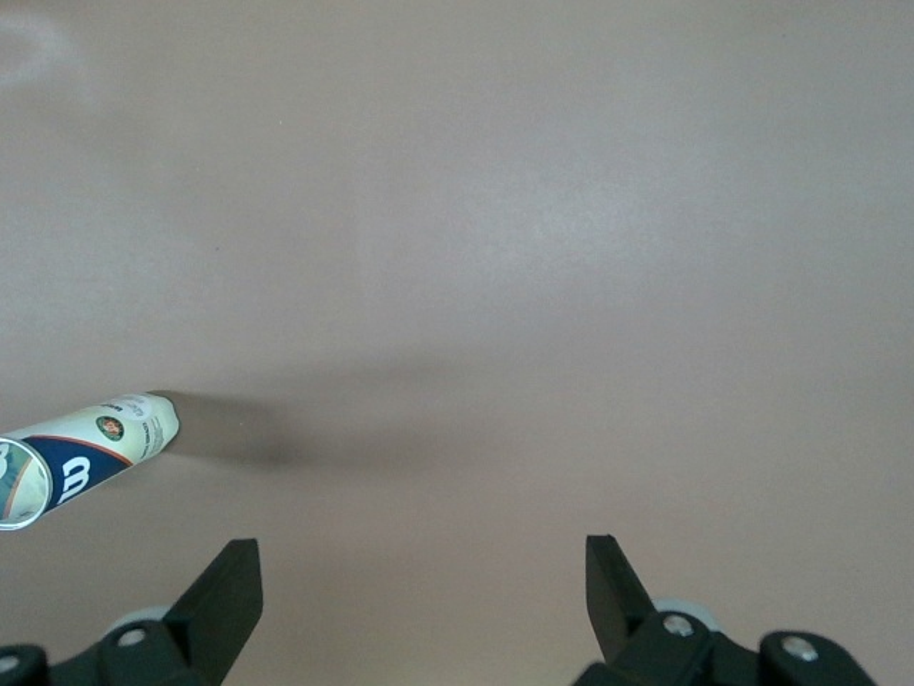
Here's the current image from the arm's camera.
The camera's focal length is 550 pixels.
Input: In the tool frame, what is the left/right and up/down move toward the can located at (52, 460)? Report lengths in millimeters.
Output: left 318 millimeters, down 66 millimeters
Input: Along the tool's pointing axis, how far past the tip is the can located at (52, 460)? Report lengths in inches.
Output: around 10.9 inches
